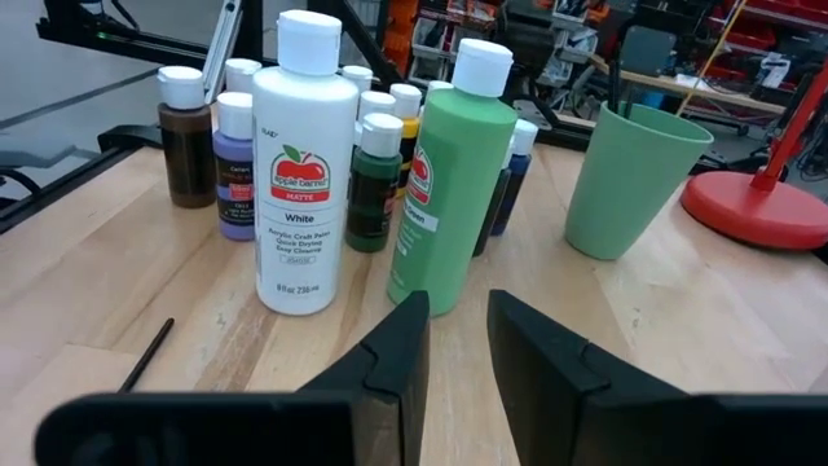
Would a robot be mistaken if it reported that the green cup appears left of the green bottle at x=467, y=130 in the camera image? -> Yes.
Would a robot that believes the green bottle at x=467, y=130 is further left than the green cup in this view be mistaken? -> No.
